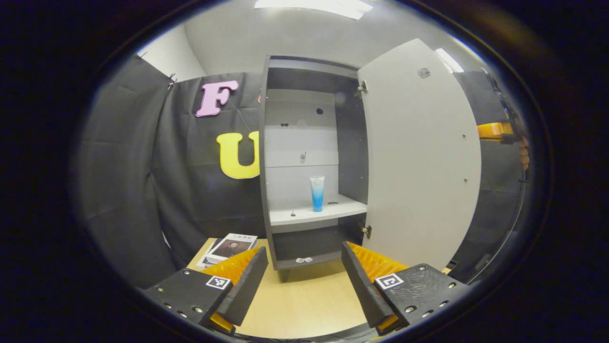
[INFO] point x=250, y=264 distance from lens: 103 millimeters
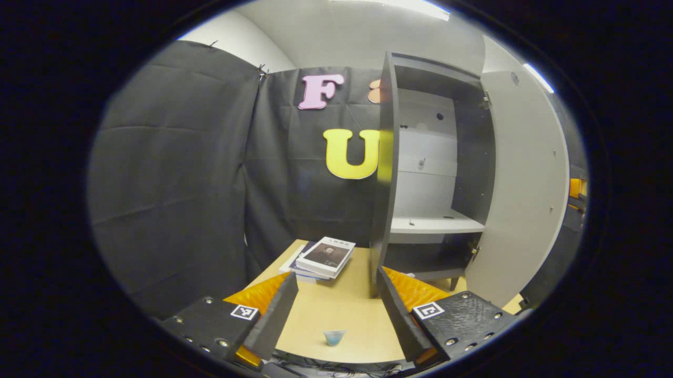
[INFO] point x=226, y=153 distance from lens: 807 millimeters
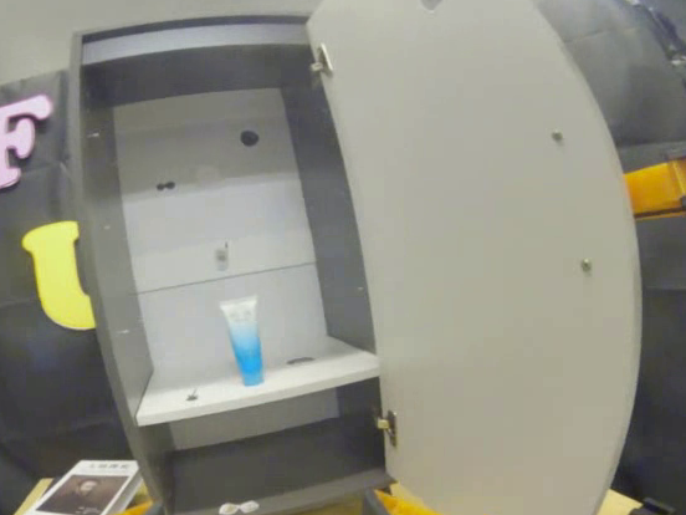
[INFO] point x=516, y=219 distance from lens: 298 millimeters
